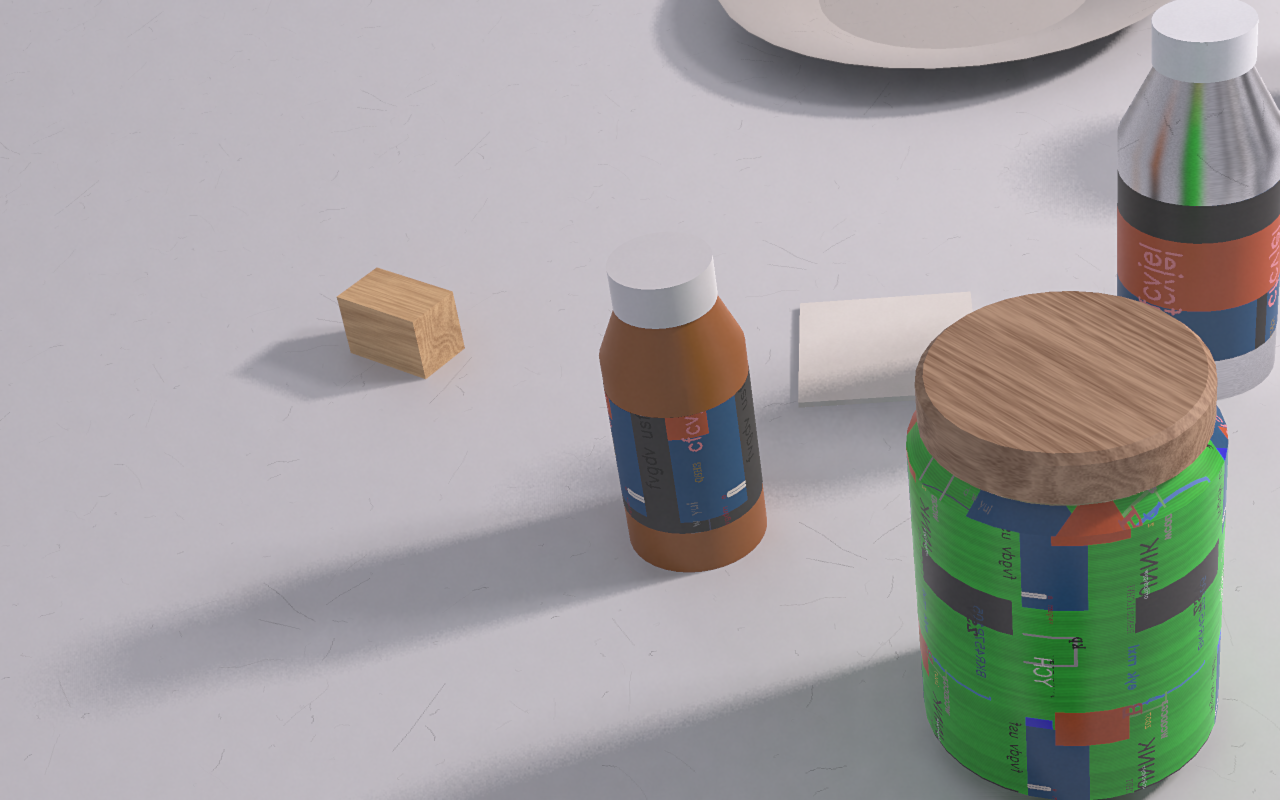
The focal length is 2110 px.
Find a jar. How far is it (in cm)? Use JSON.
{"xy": [1069, 542], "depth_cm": 47.9}
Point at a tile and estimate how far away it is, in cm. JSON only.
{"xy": [869, 346], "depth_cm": 70.7}
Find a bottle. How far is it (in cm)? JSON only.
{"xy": [1204, 188], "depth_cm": 61.8}
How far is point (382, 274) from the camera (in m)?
0.74
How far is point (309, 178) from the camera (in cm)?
85.9
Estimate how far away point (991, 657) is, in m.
0.51
